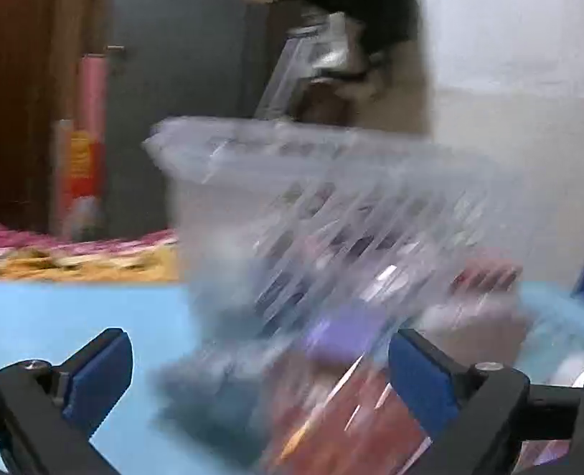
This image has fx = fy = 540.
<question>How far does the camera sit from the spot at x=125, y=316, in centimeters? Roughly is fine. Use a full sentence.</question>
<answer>The distance from the camera to the spot at x=125, y=316 is 36 cm.</answer>
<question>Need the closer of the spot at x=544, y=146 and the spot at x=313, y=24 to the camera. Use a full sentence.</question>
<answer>Of the spot at x=544, y=146 and the spot at x=313, y=24, the shallower in depth is the spot at x=544, y=146.</answer>
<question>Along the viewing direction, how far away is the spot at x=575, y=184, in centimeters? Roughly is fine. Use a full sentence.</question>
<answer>The camera's distance to the spot at x=575, y=184 comes out to 92 cm.</answer>
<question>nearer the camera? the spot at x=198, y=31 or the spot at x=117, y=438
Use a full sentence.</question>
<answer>Comparing how far the spot at x=198, y=31 and the spot at x=117, y=438 are from the camera, the nearer is the spot at x=117, y=438.</answer>
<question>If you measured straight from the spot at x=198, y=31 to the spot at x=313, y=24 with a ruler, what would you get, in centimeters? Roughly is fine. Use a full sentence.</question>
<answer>A straight line from the spot at x=198, y=31 to the spot at x=313, y=24 would be 98 cm long.</answer>
